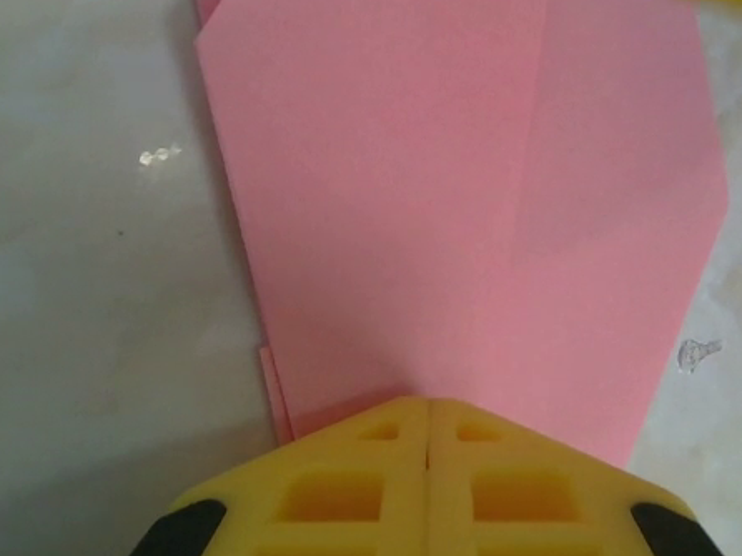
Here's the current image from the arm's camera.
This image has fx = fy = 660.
How do I get my jaws over to the pink paper sheet at pixel (464, 125)? Need all three directions. Round it. -> Right by 1cm, then up by 4cm, then forward by 2cm
